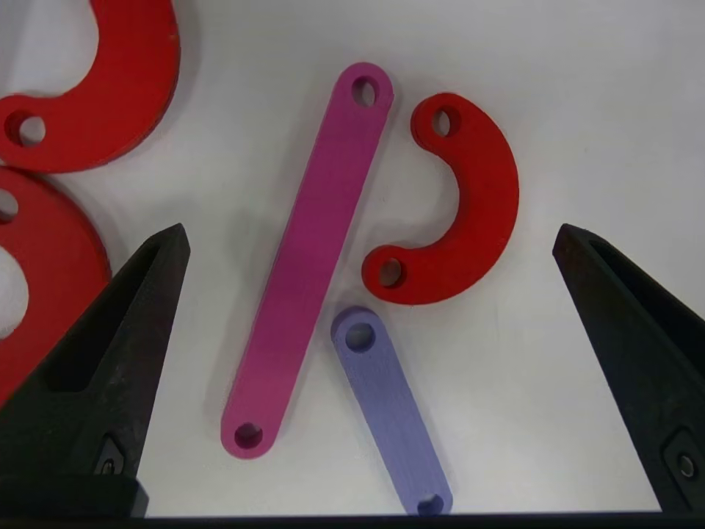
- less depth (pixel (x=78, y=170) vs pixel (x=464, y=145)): Pixel (x=78, y=170)
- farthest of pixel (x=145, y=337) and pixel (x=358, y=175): Pixel (x=358, y=175)
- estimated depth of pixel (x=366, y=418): 162 mm
